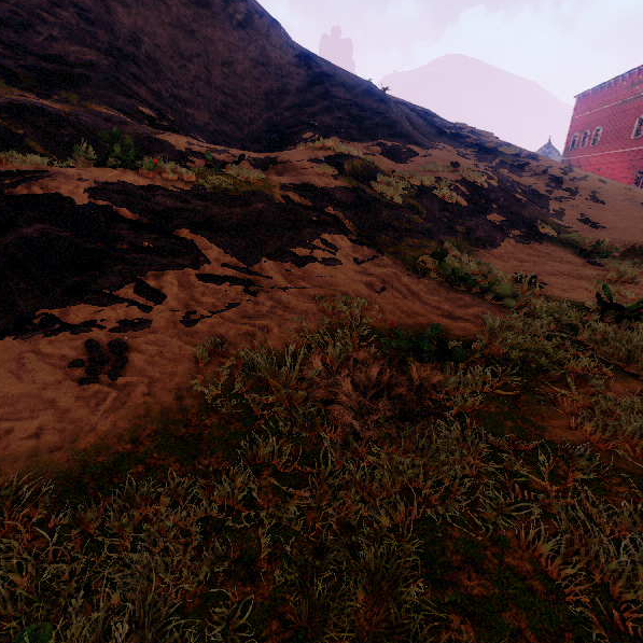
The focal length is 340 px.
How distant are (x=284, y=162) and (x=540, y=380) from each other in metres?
7.29

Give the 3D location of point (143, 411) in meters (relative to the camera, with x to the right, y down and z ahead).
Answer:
(-1.27, 0.64, 2.45)

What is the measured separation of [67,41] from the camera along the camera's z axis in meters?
8.21

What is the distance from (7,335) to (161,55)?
11.9 m

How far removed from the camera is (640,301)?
4.64 metres

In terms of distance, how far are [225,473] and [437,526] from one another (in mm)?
1242

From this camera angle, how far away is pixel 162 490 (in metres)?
1.90

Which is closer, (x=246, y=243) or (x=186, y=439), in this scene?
(x=186, y=439)

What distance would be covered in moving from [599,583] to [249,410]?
215cm

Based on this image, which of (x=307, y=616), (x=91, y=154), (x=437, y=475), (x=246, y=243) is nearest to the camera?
(x=307, y=616)

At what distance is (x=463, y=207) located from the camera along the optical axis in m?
9.92

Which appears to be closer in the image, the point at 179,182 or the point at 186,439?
the point at 186,439

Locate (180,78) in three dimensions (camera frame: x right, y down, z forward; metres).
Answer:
(-4.61, -7.95, 10.98)

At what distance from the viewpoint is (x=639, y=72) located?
27669 millimetres

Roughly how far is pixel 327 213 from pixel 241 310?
335cm

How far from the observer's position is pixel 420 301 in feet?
16.0

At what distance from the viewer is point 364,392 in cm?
281

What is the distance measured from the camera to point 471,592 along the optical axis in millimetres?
1579

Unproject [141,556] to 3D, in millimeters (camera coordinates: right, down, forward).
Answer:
(-845, 1097, 1623)

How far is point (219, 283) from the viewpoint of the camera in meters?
3.97

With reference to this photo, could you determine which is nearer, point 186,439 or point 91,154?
point 186,439

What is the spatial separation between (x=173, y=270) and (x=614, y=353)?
192 inches

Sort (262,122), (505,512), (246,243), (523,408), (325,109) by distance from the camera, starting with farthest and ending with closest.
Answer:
(325,109)
(262,122)
(246,243)
(523,408)
(505,512)
